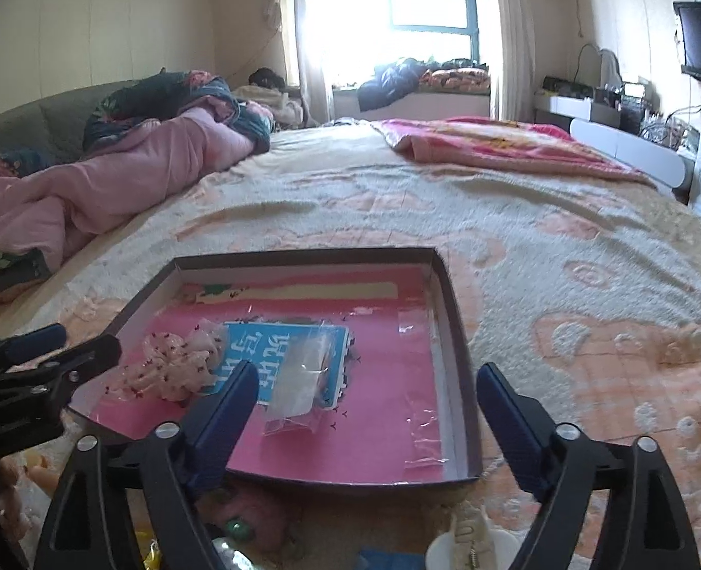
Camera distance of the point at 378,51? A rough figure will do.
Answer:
244 cm
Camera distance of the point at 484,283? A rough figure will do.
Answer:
30 cm
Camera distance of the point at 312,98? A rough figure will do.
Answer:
224 cm
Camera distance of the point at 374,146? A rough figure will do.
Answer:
94 cm
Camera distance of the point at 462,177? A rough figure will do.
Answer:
55 cm
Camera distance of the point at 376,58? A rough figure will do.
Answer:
245 cm
